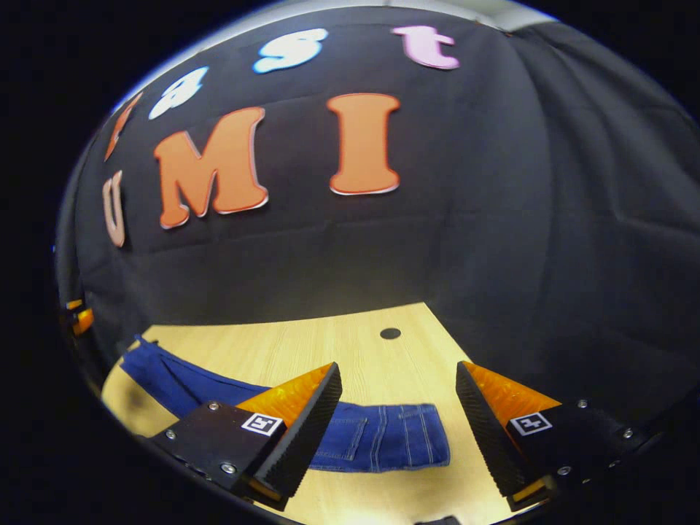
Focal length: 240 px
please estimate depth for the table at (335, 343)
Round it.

Approximately 52 cm.

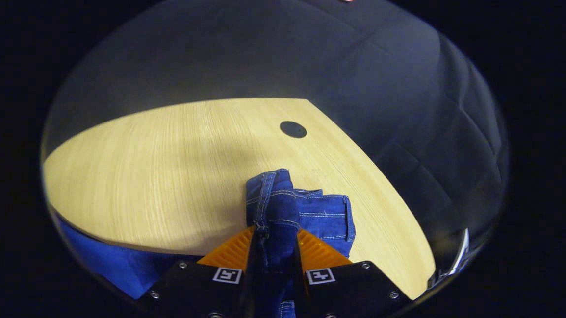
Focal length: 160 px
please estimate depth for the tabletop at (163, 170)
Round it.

Approximately 15 cm.

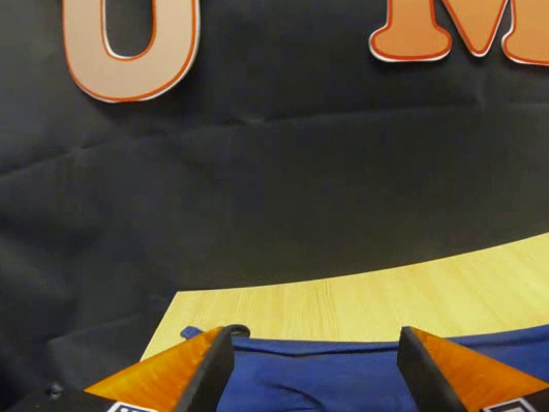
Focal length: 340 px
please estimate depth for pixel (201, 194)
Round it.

Approximately 51 cm.

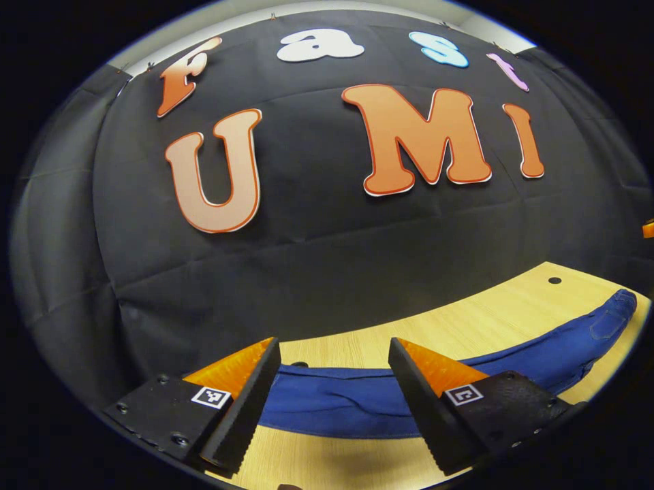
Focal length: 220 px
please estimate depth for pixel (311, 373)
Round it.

Approximately 41 cm.

